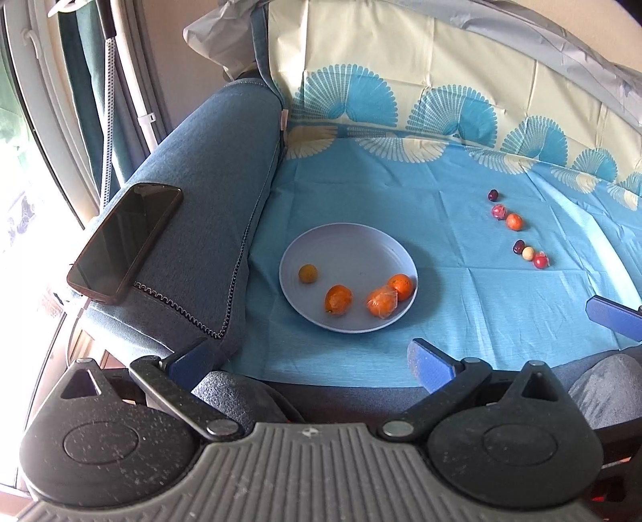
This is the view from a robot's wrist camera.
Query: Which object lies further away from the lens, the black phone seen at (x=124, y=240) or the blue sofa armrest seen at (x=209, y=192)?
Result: the blue sofa armrest
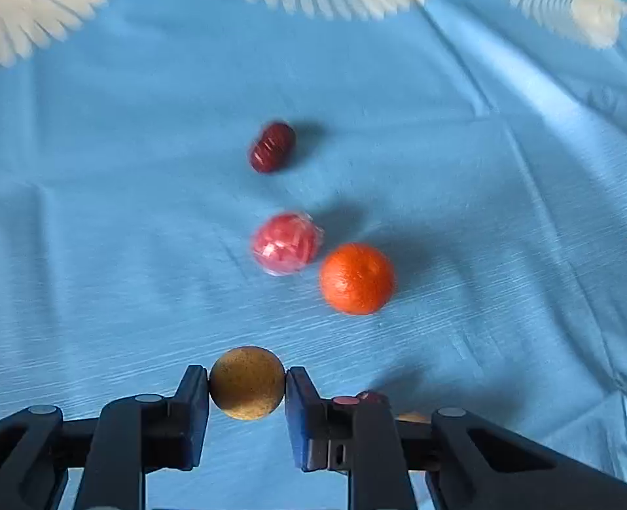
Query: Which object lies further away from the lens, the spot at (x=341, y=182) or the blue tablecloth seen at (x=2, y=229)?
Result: the spot at (x=341, y=182)
